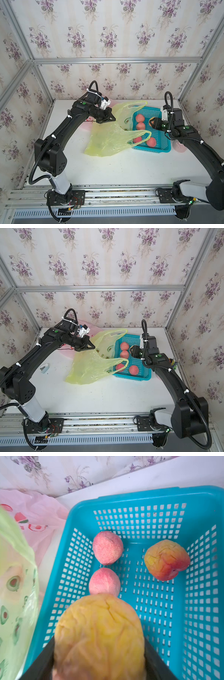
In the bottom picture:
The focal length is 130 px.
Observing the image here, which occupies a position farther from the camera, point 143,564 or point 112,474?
point 112,474

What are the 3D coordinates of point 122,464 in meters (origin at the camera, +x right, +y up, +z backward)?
(0.031, 0.313, -0.410)

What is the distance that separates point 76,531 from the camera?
0.269 m

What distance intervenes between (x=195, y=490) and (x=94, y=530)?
0.199m

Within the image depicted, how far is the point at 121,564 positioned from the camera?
0.308 m

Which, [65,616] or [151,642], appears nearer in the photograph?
[65,616]

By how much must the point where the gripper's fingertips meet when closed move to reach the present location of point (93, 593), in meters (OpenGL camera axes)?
(-0.027, 0.004, -0.148)

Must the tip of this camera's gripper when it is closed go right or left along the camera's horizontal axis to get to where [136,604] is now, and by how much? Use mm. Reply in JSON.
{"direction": "right", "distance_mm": 61}

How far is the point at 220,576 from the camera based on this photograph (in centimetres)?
17.0

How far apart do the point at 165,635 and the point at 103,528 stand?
242 mm

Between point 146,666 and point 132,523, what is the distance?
0.244 meters

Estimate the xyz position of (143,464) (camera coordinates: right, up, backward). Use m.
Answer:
(0.094, 0.298, -0.398)

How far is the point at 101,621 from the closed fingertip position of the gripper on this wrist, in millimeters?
29

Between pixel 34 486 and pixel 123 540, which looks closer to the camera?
pixel 123 540

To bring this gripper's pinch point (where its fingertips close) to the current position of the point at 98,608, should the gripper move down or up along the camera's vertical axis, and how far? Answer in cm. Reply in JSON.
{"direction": "up", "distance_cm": 2.6}

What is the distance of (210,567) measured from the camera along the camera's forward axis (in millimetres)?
191

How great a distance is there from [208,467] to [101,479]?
0.298m

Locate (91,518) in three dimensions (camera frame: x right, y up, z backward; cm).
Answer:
(-4.8, 10.5, -28.0)

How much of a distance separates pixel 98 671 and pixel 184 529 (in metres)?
0.273

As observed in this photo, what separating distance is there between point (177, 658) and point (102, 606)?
221mm

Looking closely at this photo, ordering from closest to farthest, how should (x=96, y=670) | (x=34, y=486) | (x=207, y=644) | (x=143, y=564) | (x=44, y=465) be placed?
(x=96, y=670) → (x=207, y=644) → (x=143, y=564) → (x=44, y=465) → (x=34, y=486)

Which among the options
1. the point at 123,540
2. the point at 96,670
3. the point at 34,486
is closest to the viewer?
the point at 96,670

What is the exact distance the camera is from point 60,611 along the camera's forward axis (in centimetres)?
23.5

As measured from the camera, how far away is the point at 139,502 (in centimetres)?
23.5

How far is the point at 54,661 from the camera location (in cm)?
7.0

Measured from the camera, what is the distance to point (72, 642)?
0.069 metres

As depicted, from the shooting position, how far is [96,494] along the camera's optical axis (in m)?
0.401
